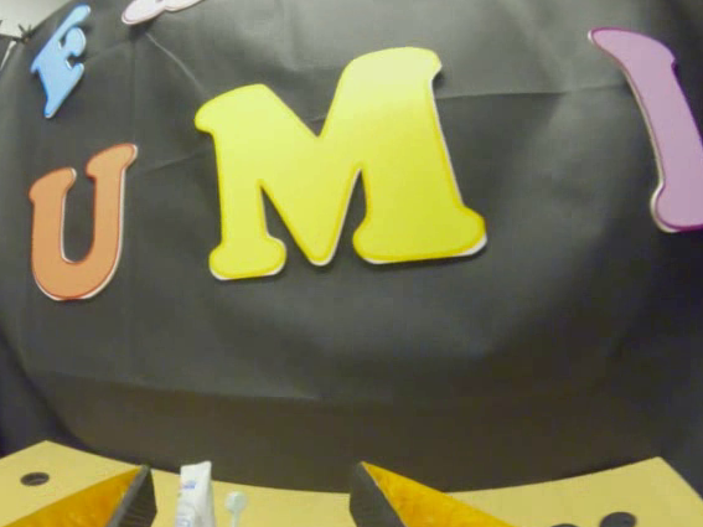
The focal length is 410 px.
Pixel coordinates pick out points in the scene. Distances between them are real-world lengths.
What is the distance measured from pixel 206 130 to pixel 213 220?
158mm

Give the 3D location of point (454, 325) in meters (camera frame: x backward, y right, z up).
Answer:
(-0.420, 0.115, -0.073)

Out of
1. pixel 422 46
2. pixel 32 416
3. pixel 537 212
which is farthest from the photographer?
pixel 32 416

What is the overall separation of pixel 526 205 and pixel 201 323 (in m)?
0.431

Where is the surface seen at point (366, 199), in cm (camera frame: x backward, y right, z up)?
(-46.4, 2.0, 8.6)

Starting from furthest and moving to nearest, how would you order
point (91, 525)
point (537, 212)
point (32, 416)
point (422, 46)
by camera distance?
point (32, 416), point (422, 46), point (537, 212), point (91, 525)

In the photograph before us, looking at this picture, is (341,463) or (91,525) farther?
(341,463)

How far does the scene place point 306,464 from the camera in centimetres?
44.0

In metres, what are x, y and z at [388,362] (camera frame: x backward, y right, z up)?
(-0.430, 0.045, -0.123)

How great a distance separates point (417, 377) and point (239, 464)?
0.274 metres

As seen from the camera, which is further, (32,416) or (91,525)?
(32,416)

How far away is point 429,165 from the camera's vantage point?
1.466ft

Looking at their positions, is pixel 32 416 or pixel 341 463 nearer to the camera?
pixel 341 463

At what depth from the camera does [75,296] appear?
54.0 centimetres

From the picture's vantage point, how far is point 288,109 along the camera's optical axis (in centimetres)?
49.8

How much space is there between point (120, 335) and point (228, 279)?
0.206m

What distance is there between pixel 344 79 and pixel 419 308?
34.3 centimetres

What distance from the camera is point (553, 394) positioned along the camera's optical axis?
394 millimetres

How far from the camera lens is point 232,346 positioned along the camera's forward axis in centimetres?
46.8

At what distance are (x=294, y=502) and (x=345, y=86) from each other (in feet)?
2.010

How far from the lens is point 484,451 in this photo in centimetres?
40.6

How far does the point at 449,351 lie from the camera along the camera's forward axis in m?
0.419

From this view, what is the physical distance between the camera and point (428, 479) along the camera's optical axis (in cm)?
41.6
